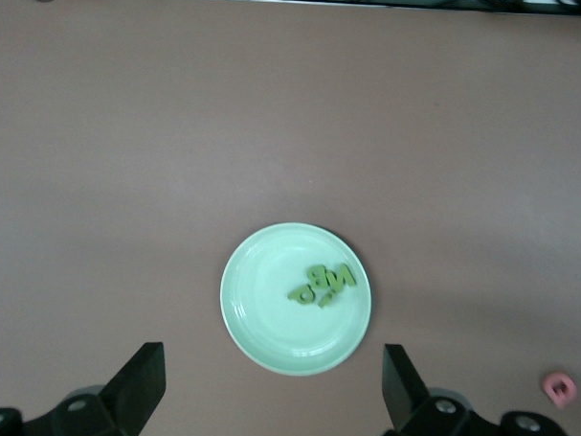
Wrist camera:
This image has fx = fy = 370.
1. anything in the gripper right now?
no, nothing
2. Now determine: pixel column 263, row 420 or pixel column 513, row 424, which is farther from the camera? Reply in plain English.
Out of pixel column 263, row 420 and pixel column 513, row 424, the one further from the camera is pixel column 263, row 420.
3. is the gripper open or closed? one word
Open
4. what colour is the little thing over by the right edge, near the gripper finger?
It's pink.
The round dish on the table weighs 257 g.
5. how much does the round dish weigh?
257 g
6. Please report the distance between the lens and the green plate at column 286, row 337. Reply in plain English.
The z-distance from the camera to the green plate at column 286, row 337 is 0.504 meters.
